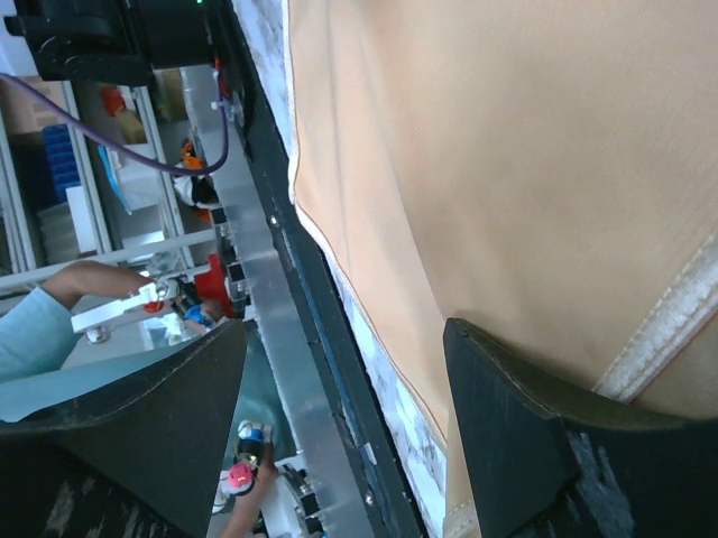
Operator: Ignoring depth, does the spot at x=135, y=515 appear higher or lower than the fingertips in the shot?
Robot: lower
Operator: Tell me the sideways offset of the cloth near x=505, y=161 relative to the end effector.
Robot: 4.1 centimeters to the right
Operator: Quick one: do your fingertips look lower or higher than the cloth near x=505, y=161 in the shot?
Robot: lower
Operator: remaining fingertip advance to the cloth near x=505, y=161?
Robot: 0.9 centimeters
